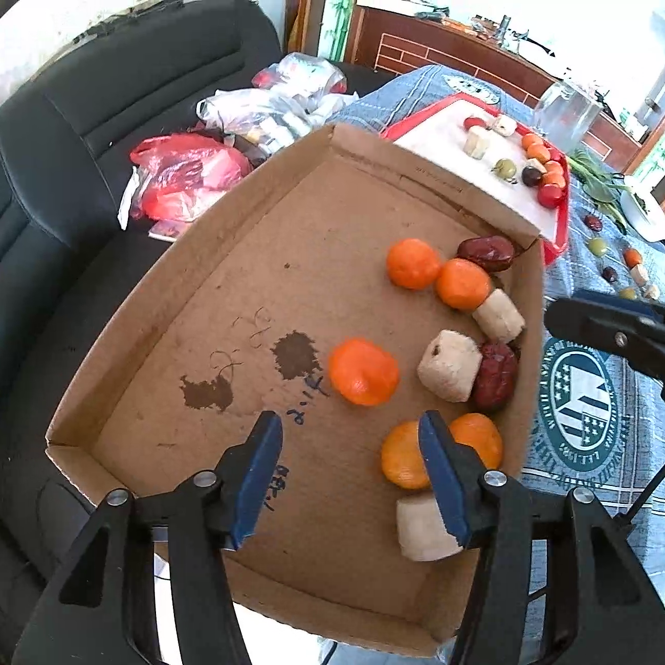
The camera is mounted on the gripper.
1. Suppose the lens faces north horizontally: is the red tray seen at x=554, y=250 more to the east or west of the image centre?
east
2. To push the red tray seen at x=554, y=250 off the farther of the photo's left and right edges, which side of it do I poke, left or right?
right
